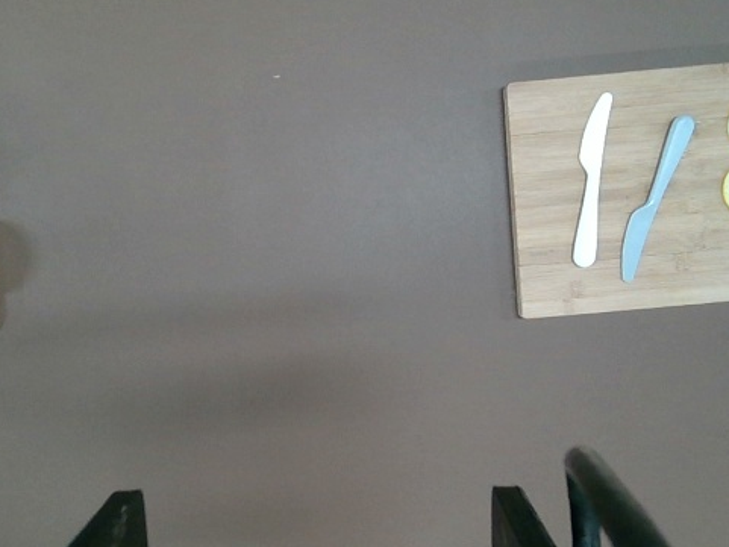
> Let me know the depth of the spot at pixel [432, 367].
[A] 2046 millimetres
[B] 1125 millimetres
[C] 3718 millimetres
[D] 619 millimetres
D
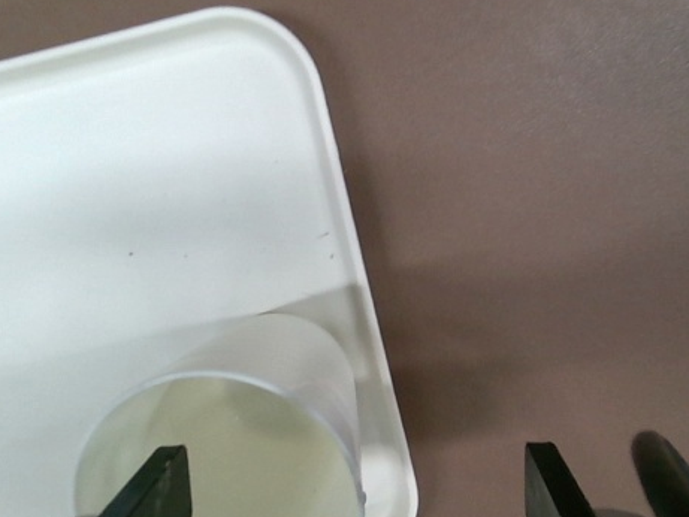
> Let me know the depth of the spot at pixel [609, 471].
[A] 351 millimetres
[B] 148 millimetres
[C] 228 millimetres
C
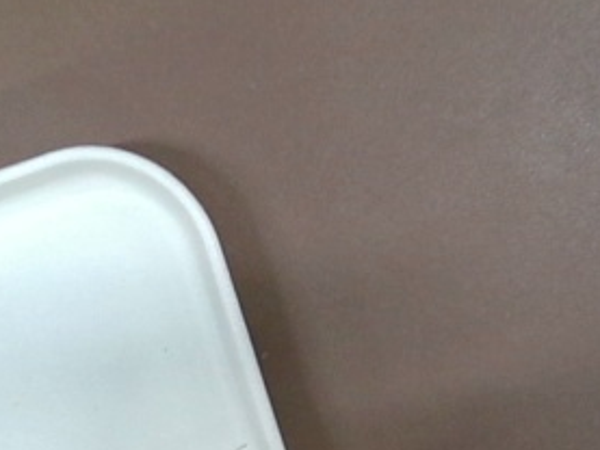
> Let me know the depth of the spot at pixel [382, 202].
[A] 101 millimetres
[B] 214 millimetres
B
